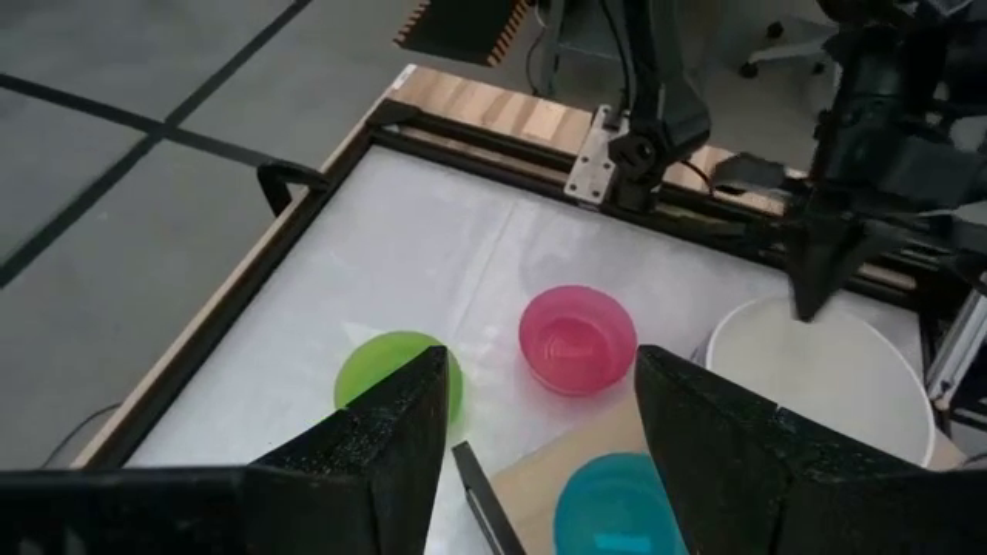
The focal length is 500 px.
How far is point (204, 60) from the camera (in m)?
2.121
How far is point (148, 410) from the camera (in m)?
0.484
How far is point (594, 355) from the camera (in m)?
0.528
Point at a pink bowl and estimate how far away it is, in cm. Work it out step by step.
Location: (577, 333)
Endpoints: (520, 340), (636, 340)
Apparent span = 636 - 520 = 116 px
Physical span ~ 12.0 cm
Depth = focal length * physical span / apparent span = 500 * 12.0 / 116 = 51.7 cm
